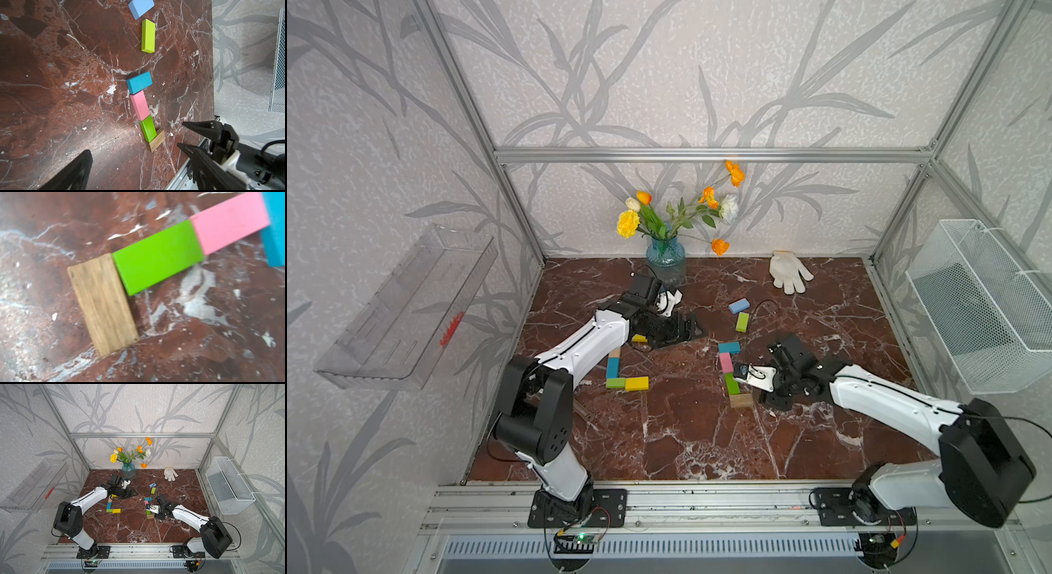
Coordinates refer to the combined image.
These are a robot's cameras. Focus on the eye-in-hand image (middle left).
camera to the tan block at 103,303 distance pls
approximately 128 mm
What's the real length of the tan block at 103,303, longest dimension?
approximately 59 mm
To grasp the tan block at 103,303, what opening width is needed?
approximately 30 mm
